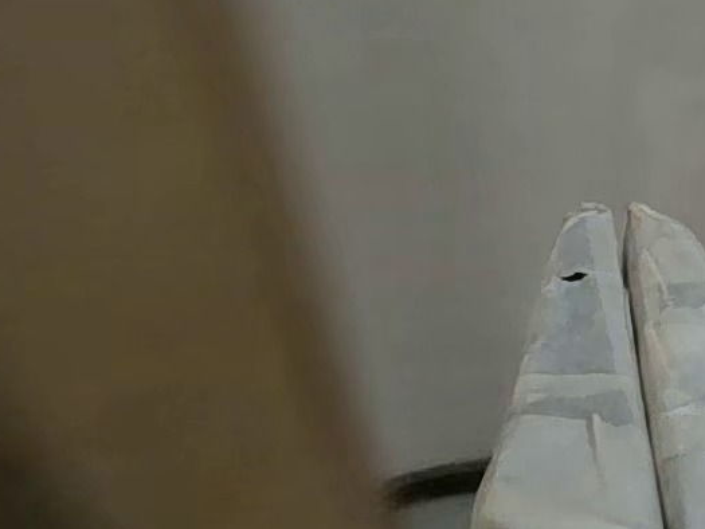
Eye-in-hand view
(1) Guess how far the point at <488, 63> is from the lens. Use cm. Answer in a sentence.
Solution: The range from the camera to the point at <488, 63> is 61.9 cm.
(2) What's the extra depth of the point at <22, 404> beyond the point at <194, 144>, in cm? Answer in a sentence.
Solution: The point at <22, 404> is more remote from the camera than the point at <194, 144> by 13.7 cm.
(3) Find the depth of the point at <133, 62>. Use cm. Answer in a sentence.
Solution: The distance between the lens and the point at <133, 62> is 44.4 cm.
